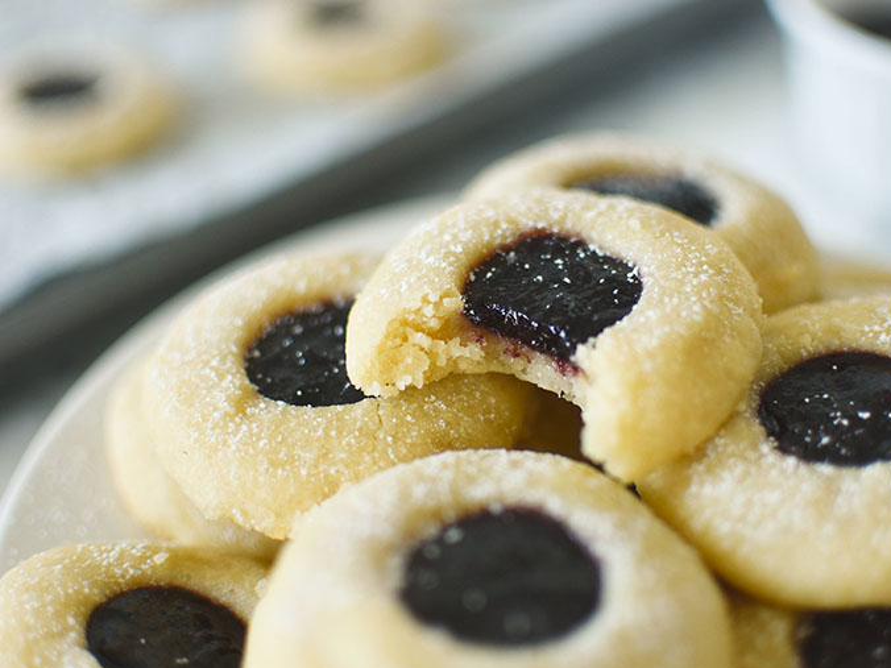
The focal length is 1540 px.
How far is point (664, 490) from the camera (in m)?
0.186
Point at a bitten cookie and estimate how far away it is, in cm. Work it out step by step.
Position in the image: (570, 316)
Edge pixels: (368, 285), (759, 348)
Size in the image = sqrt((759 - 368)^2 + (348 - 285)^2) = 396 px
True size: about 5.0 cm
Depth = focal length * true size / size in the image = 1540 * 5.0 / 396 = 19.4 cm
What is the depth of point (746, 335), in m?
0.192
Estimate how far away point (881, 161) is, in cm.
31.1
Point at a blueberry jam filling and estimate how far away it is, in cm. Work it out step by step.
Position in the image: (502, 579)
Edge pixels: (405, 579), (597, 579)
Size in the image = 597 - 405 = 192 px
True size: about 2.1 cm
Depth = focal length * true size / size in the image = 1540 * 2.1 / 192 = 16.8 cm
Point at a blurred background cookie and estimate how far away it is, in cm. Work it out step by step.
Position in the image: (679, 194)
Edge pixels: (516, 152), (816, 254)
Size in the image = sqrt((816 - 516)^2 + (254 - 152)^2) = 317 px
True size: about 4.8 cm
Depth = focal length * true size / size in the image = 1540 * 4.8 / 317 = 23.3 cm
